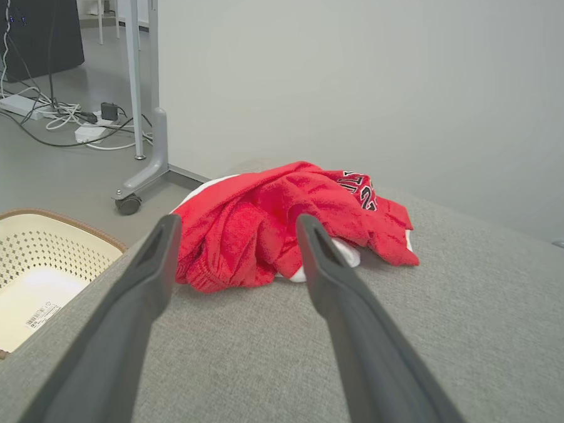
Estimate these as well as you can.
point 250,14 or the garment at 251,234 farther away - point 250,14
